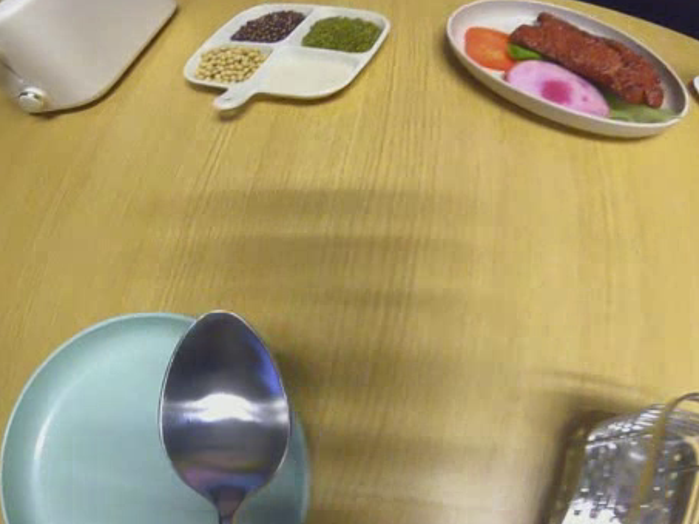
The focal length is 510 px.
<question>What is the distance between the camera and point (491, 301)?
A: 284 millimeters B: 166 millimeters C: 97 millimeters</question>
<answer>A</answer>
<question>For my depth test, please say which of the round wooden table located at (435, 284) and the spoon located at (224, 413) is the farther object.
A: the round wooden table B: the spoon</question>
<answer>A</answer>
<question>Range to the pale green plate located at (74, 483)?
A: 476 millimeters B: 921 millimeters C: 246 millimeters D: 1781 millimeters</question>
<answer>C</answer>
